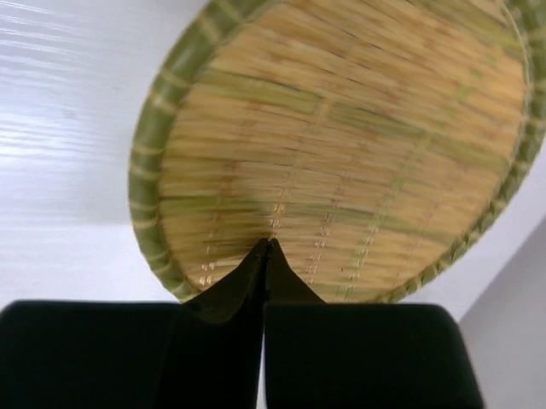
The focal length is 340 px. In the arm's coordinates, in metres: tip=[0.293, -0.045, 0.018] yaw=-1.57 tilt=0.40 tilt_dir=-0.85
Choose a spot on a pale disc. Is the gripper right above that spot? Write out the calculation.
Pale disc: pixel (341, 145)
Going straight down, the gripper lands at: (262, 232)
Offset right in the image ≈ 0.035 m
Offset up in the image ≈ 0.039 m
Image right, in the arm's axes = (cos(yaw), sin(yaw)) = (cos(-1.57), sin(-1.57)) = (0.001, -1.000)
Image up, in the arm's axes = (-sin(yaw), cos(yaw)) = (1.000, 0.001)
Move = offset right · image right + offset up · image up = 0.035 · (0.001, -1.000) + 0.039 · (1.000, 0.001) = (0.039, -0.035) m
Goal = tip + move = (0.293, -0.045) + (0.039, -0.035) = (0.332, -0.080) m
Length of the move = √(0.039² + (-0.035)²) = 0.052 m
Lined up (within 0.02 m)? 0.052 ≥ 0.02, so no
